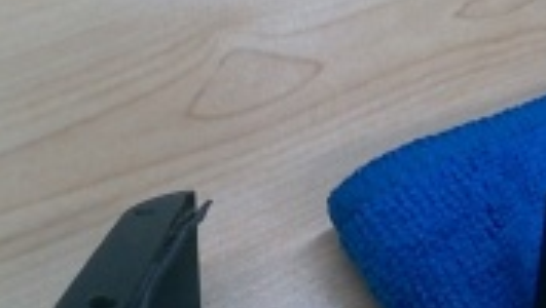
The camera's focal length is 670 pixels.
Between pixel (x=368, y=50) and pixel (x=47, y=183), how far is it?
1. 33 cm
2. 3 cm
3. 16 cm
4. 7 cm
4
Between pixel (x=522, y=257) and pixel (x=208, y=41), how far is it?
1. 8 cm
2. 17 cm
1
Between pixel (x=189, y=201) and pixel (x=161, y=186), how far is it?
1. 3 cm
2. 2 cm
1
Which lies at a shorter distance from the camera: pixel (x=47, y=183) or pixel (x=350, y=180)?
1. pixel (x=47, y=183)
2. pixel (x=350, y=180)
2
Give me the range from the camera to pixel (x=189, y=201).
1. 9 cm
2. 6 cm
1
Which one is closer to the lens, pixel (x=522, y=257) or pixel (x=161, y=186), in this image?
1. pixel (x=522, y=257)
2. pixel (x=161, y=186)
1
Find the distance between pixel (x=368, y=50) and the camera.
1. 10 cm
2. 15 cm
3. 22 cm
2
